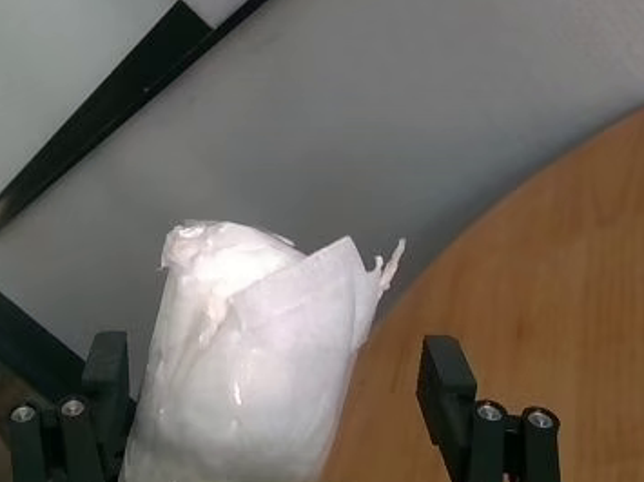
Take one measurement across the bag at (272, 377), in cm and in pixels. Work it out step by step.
Real span ≈ 4.2 cm
Edge pixels: (150, 354), (346, 392)
Span in pixels = √((346 - 150)² + (392 - 354)²) = 200 px
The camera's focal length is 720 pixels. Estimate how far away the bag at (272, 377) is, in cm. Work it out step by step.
Distance = focal length × real span / span in pixels = 720 × 4.2 / 200 = 15.1 cm
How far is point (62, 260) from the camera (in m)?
1.66
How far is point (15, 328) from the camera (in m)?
2.27
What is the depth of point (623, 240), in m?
0.44
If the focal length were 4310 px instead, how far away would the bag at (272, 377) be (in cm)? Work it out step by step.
Distance = focal length × real span / span in pixels = 4310 × 4.2 / 200 = 90.5 cm
